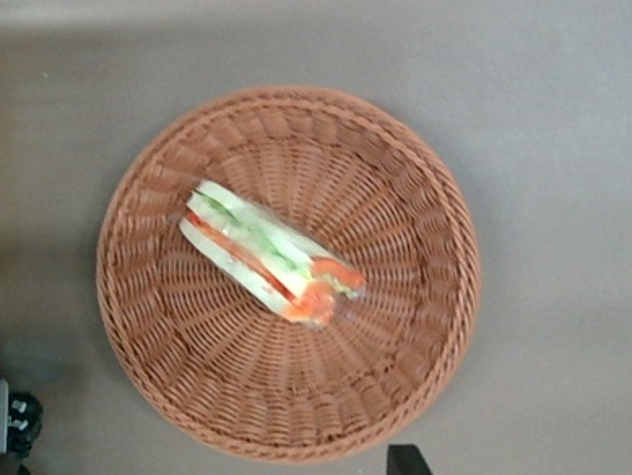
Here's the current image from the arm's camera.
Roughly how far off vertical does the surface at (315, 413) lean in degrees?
36

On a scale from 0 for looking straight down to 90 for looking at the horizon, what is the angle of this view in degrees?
8

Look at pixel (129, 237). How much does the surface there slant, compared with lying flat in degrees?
57

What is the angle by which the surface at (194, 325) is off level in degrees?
2

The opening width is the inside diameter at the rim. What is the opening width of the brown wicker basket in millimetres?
272

